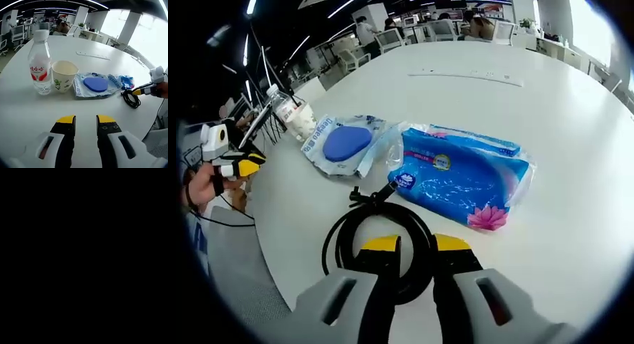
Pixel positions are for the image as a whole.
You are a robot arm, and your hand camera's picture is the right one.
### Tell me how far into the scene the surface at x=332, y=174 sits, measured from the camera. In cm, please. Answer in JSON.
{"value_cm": 19.3}

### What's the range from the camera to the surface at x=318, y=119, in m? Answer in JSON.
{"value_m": 0.370}

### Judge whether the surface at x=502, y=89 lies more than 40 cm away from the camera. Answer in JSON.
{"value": false}

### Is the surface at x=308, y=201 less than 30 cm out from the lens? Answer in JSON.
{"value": true}

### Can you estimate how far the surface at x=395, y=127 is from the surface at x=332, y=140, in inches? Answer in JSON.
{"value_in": 5.1}

